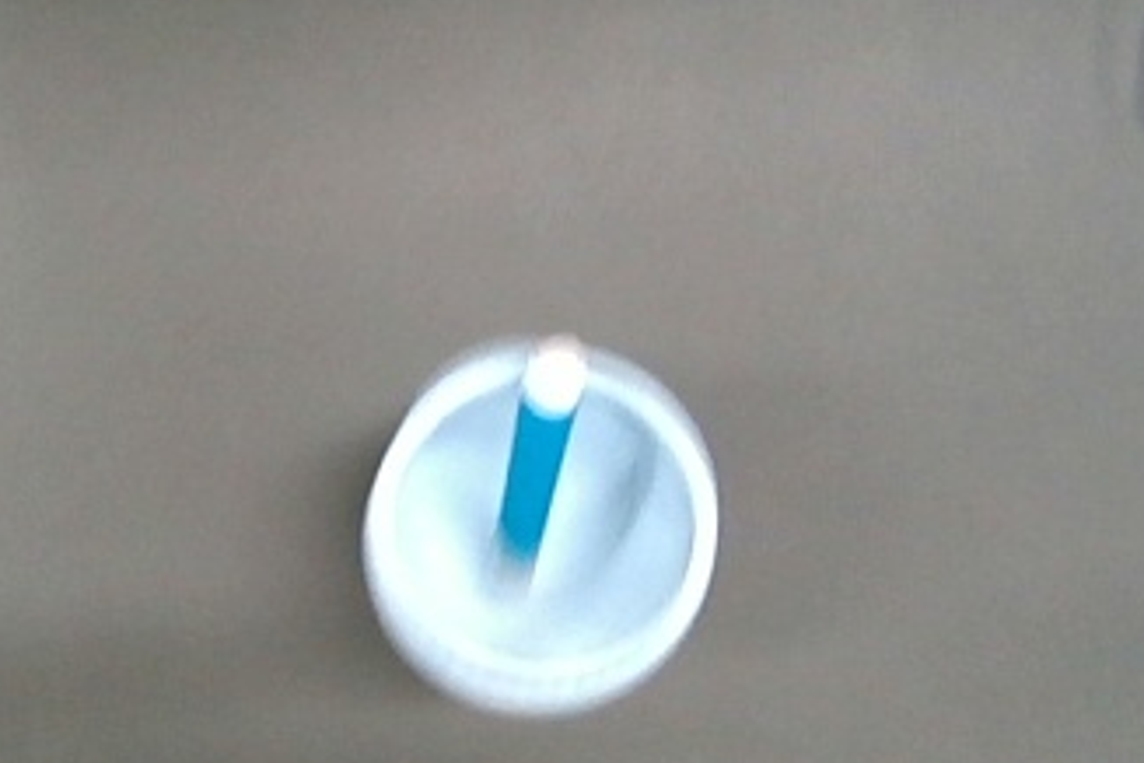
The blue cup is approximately 0.101 m in width.
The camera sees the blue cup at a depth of 0.411 m.
